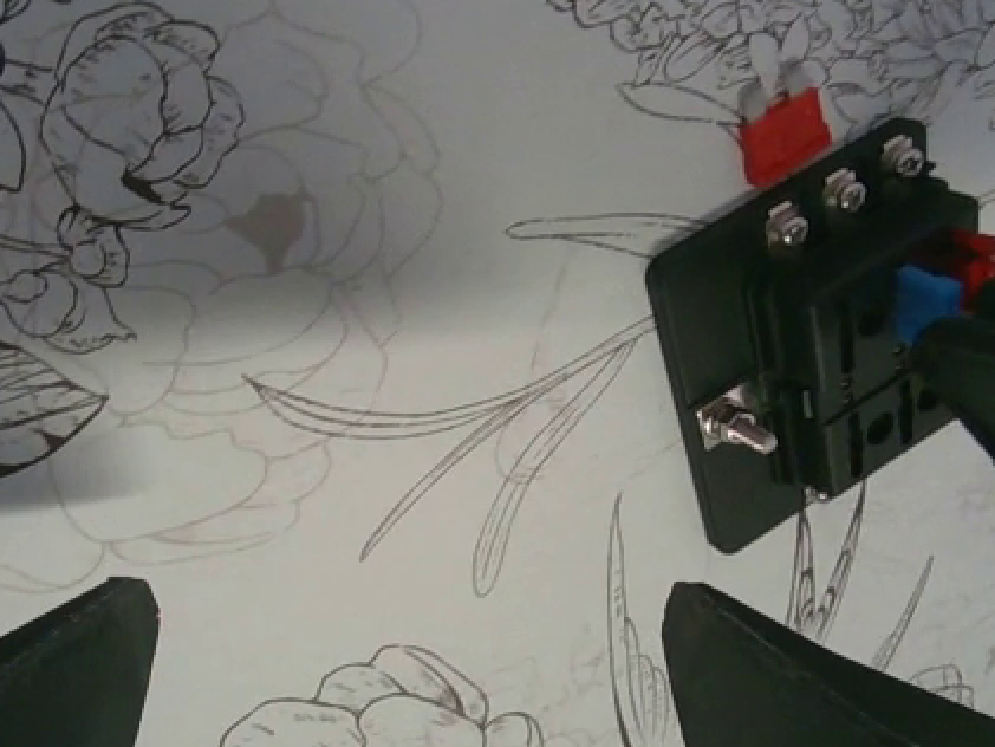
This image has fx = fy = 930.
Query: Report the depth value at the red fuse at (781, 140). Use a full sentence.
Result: In this image, the depth of the red fuse at (781, 140) is roughly 18.5 cm.
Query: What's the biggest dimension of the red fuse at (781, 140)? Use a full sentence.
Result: The actual length of the red fuse at (781, 140) is close to 1.9 cm.
